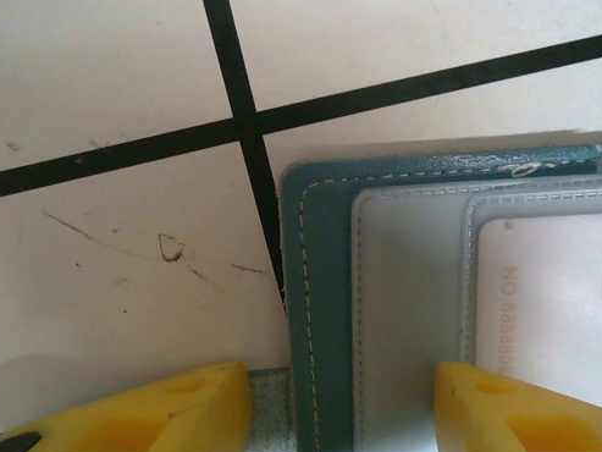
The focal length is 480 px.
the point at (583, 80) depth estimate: 84 mm
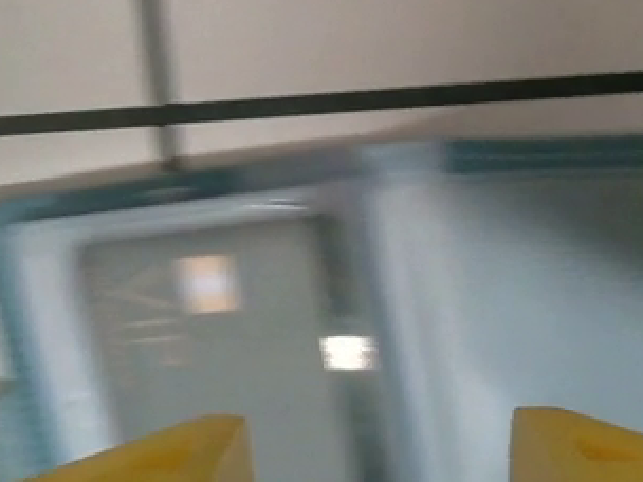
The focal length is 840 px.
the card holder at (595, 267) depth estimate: 154 mm
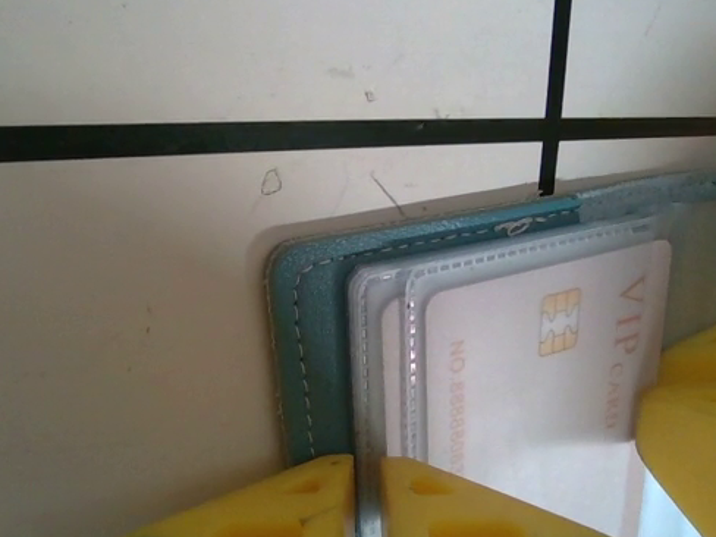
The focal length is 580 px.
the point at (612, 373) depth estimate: 109 mm
